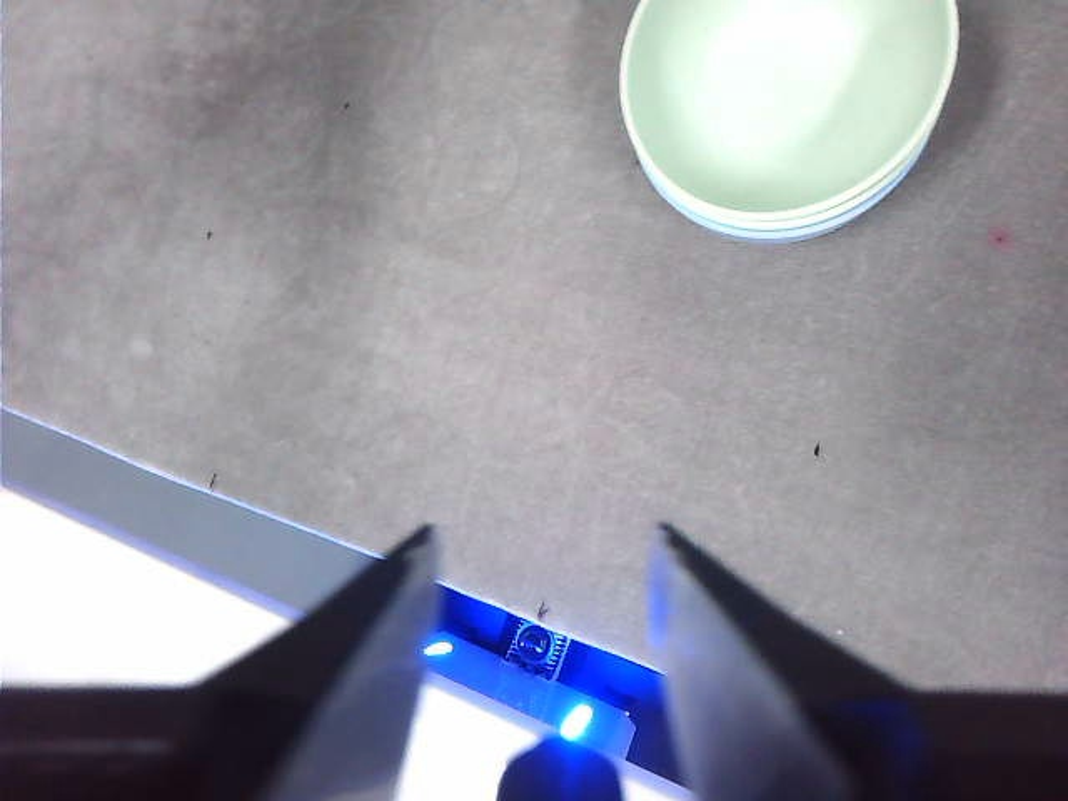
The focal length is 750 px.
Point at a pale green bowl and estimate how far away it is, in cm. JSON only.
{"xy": [770, 109], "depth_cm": 40.1}
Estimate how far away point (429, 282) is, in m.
0.44
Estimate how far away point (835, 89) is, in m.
0.38
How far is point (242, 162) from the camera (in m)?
0.49
